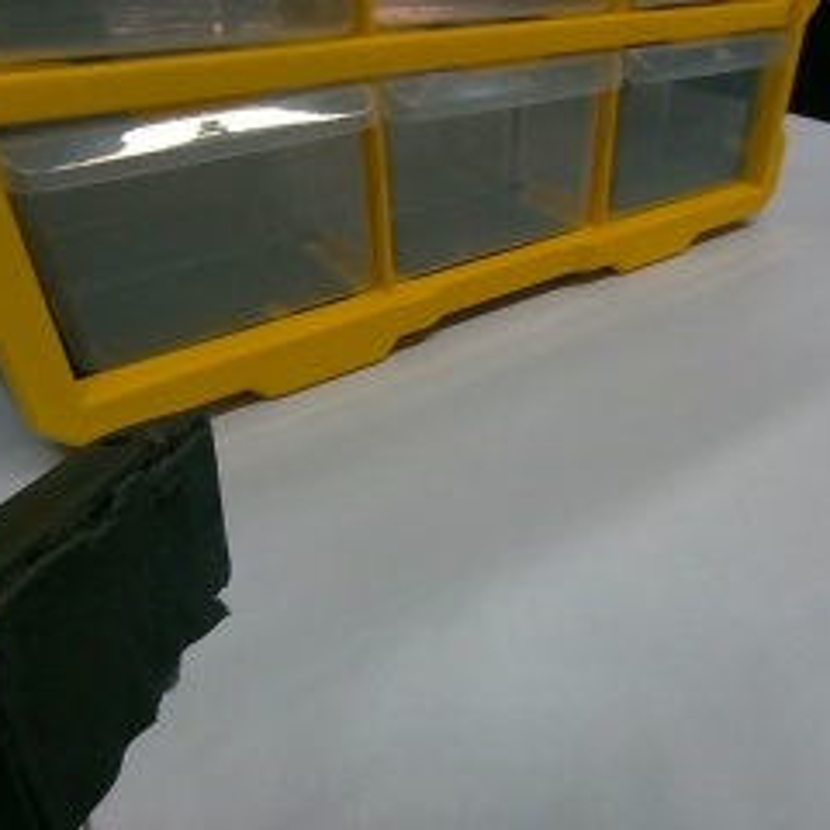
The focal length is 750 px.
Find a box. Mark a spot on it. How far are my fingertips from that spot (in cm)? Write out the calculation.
Where the fingertips would meet: at (586, 465), depth ≈ 11.4 cm
Box: at (195, 212), depth ≈ 25.1 cm
Forward = object depth - fingertip depth = 25.1 - 11.4 = 13.7 cm
Right of the fingertips ≈ -11.9 cm
Down from the fingertips ≈ -7.6 cm
Distance = √(forward² + right² + down²) = √(13.7² + (-11.9)² + (-7.6)²) = 19.7 cm
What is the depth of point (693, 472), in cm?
26.5
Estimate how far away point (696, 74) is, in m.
0.35
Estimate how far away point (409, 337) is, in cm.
33.0
